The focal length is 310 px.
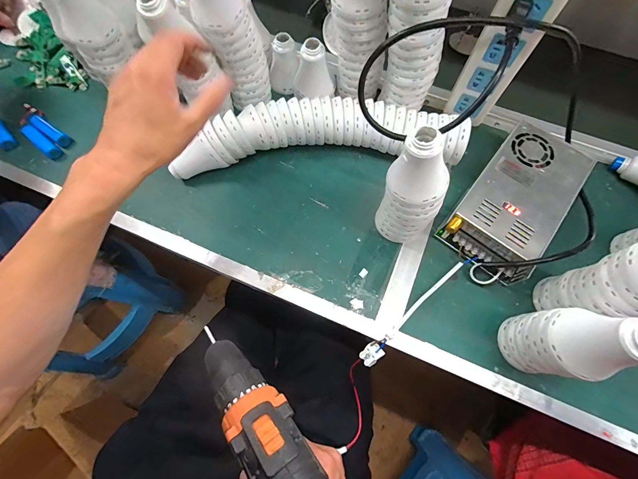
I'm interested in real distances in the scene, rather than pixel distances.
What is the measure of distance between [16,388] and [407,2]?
54.8cm

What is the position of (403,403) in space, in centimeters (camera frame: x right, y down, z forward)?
(29.4, 56.6, 107.4)

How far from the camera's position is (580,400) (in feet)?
1.183

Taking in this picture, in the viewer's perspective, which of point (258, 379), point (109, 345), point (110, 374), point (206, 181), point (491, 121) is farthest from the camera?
point (110, 374)

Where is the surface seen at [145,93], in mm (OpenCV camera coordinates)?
(-148, -125, 266)

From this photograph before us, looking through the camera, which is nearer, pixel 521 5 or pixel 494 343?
pixel 521 5

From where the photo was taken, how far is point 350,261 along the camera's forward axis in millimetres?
421

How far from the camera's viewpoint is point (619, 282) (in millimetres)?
297

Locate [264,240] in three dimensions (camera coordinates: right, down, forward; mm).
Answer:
(-76, 1, 431)

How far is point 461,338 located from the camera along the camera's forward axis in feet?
1.288

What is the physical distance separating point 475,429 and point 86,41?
51.62 inches

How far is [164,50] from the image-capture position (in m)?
0.273

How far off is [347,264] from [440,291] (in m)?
0.125

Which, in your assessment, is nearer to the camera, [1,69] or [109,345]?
[1,69]

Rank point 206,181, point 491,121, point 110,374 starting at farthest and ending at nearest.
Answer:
point 110,374
point 491,121
point 206,181

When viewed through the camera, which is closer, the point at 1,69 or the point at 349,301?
the point at 349,301

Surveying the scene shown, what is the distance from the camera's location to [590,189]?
0.470m

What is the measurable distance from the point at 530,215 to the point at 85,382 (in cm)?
143.1

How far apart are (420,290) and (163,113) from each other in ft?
1.149

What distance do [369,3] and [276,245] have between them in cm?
31.0

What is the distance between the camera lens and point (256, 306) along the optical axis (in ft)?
1.960

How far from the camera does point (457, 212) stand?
1.300 ft

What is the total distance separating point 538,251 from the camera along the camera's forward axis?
0.378 m
